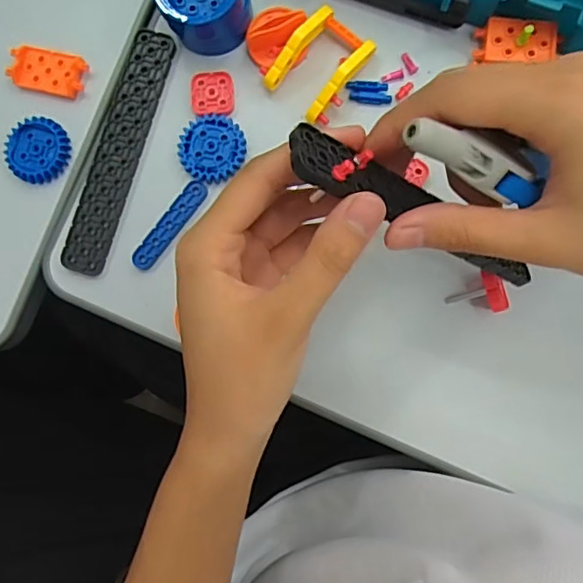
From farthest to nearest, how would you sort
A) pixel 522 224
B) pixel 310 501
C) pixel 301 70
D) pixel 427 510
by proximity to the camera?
pixel 310 501 → pixel 301 70 → pixel 427 510 → pixel 522 224

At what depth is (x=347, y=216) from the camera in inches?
8.42

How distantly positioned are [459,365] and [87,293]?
22.0 centimetres

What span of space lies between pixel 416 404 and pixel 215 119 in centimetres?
20.3

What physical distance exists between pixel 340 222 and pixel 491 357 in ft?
0.49

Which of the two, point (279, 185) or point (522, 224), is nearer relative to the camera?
point (522, 224)

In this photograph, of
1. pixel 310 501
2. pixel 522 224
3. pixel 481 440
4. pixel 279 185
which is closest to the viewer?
pixel 522 224

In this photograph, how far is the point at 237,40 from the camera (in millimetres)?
335

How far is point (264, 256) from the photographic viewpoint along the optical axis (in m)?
0.27

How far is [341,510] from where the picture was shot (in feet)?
1.17

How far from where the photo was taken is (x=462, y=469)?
0.31 meters

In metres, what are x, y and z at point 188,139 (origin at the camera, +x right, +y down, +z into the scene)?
(-0.061, -0.090, 0.331)

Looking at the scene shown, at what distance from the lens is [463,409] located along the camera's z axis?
1.022 feet

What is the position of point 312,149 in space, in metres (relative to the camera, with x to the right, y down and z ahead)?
(0.008, -0.054, 0.212)

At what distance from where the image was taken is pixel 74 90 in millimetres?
344

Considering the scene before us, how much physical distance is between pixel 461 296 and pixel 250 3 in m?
0.22

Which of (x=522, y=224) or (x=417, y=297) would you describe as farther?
(x=417, y=297)

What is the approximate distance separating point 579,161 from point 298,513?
294 millimetres

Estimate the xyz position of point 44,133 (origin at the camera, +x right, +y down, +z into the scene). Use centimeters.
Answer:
(-15.1, -9.7, 34.2)

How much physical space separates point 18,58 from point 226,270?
0.732 ft

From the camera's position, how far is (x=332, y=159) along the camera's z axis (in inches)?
8.58

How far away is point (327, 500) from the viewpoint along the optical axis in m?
0.37
